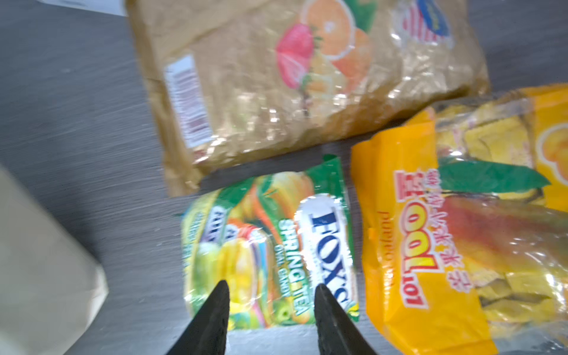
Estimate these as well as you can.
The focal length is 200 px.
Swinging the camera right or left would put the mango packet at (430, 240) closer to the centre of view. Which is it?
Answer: right
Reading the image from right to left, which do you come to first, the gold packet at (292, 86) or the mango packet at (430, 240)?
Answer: the mango packet
